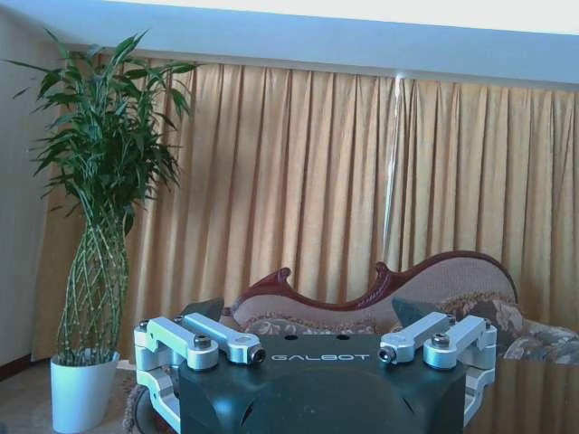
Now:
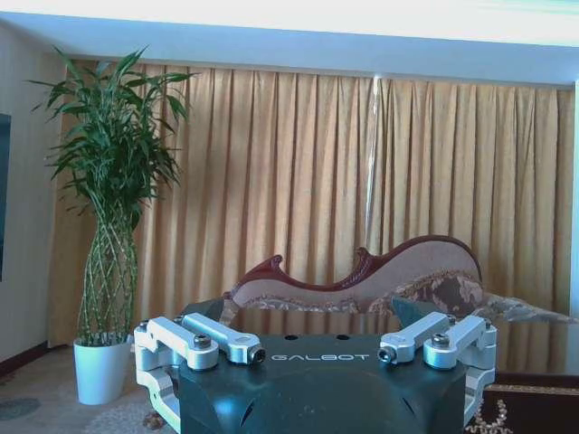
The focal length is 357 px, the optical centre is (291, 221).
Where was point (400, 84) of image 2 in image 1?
[424, 85]
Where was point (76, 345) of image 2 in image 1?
[53, 364]
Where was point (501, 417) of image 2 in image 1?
out of view
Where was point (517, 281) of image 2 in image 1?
[553, 306]
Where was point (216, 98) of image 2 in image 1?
[224, 95]
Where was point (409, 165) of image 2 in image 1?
[433, 173]
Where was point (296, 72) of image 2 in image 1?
[311, 70]
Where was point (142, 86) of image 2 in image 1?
[144, 79]
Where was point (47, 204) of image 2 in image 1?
[38, 204]
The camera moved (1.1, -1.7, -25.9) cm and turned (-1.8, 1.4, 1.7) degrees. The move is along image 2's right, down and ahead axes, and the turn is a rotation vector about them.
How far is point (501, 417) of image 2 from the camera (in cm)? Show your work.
Same point in image 1: out of view, so can't triangulate
Estimated depth ≈ 74.0 cm
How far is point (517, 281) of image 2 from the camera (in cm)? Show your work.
Same point in image 1: (553, 306)
Lens distortion: small
Corrected for the turn = (553, 306) rotated by (1.8, -1.4, -1.7) degrees = (540, 285)
Disparity in x = 540 - 517 = 23 px
Pixels from centre = 540 - 291 = 249 px
Depth = (focal length × move right - pixels from centre × move ahead) / disparity = (357 × 1.1 - 249 × (-25.9)) / 23 = (392.7 - (-6449.1)) / 23 = 6841.8 / 23 = 297.5 cm
